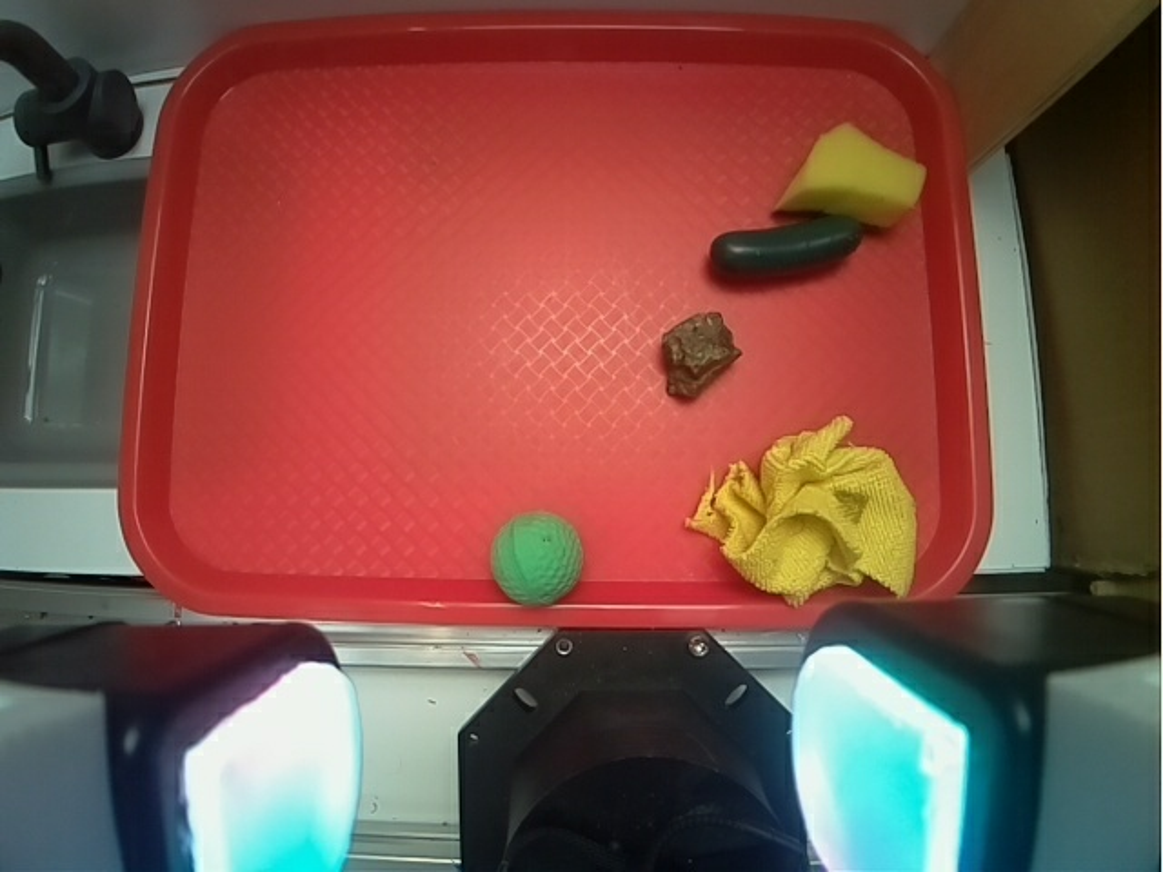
**Question:** For a person standing opposite the camera and facing it, which side of the yellow sponge block at [851, 175] is the green ball on from their point of view, right or left? Return JSON.
**Answer:** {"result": "right"}

**Question:** After a horizontal flip of the picture, would the yellow sponge block at [851, 175] sit further to the right or left than the green ball? Return JSON.
**Answer:** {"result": "left"}

**Question:** Plotting raw top-origin pixel (x, y) centers on a standard y-up chart, which point sits nearer the chart's top, the yellow sponge block at [851, 175] or the green ball? Return JSON.
**Answer:** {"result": "the green ball"}

**Question:** Turning the image 90 degrees clockwise, in which half would the yellow cloth at [813, 515] land, top or bottom? Return JSON.
**Answer:** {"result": "bottom"}

